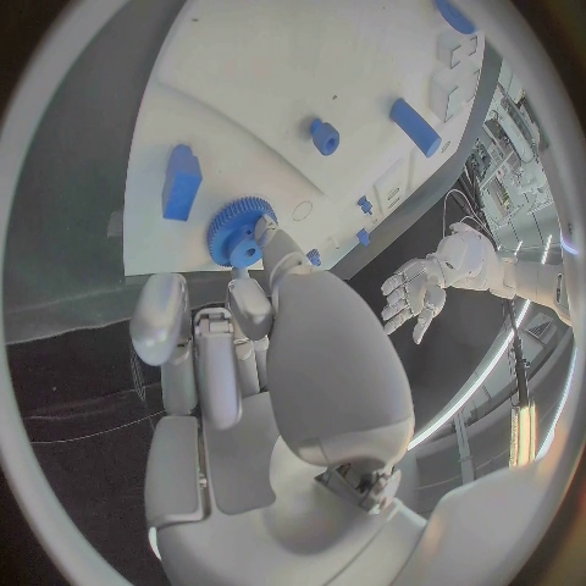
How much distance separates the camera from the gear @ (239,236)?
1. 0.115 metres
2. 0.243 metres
1
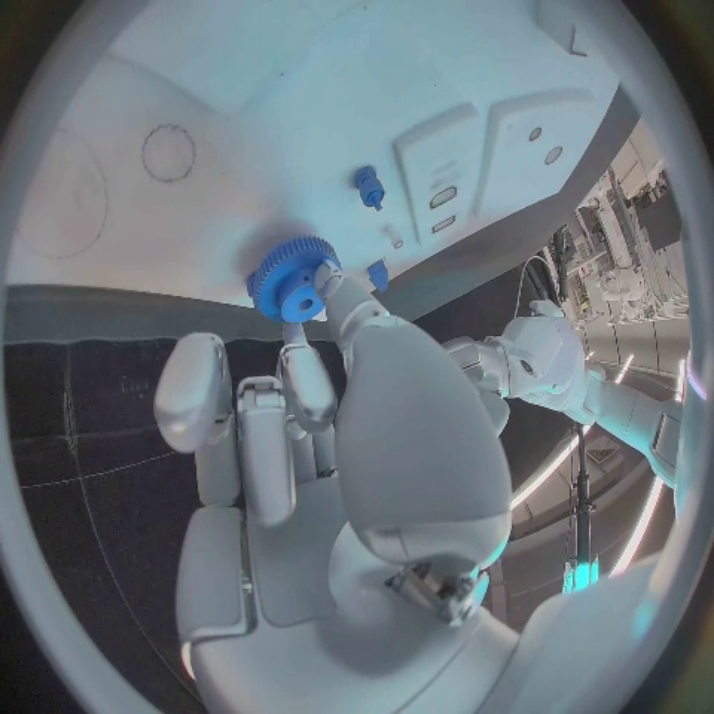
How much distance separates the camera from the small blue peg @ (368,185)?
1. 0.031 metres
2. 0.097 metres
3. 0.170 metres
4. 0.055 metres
2
